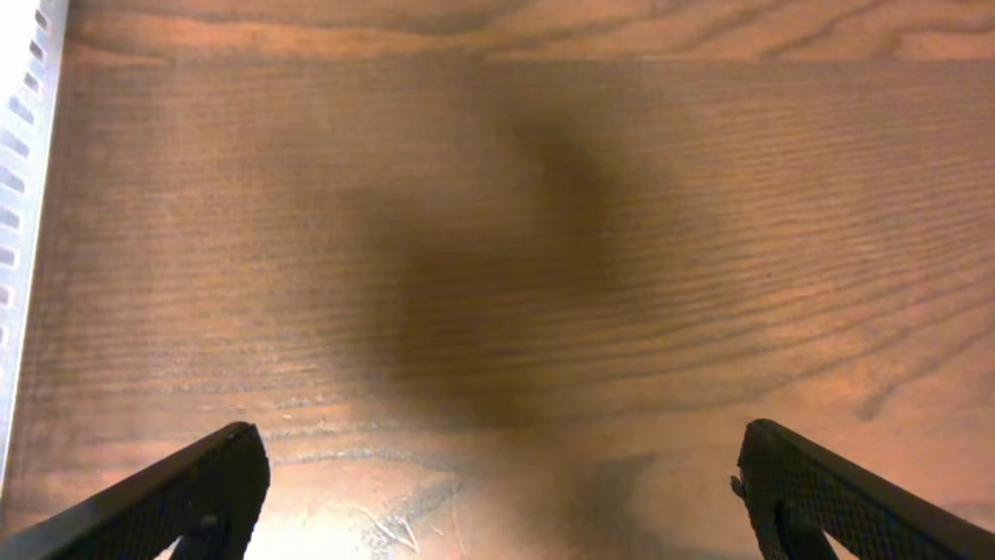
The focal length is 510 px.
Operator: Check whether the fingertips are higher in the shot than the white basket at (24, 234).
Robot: No.
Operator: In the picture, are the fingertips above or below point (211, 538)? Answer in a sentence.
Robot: The fingertips appear above point (211, 538) in the picture.
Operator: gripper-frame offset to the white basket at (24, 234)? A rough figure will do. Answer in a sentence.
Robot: The white basket at (24, 234) is 18 cm left, 1 cm up and 11 cm forward.
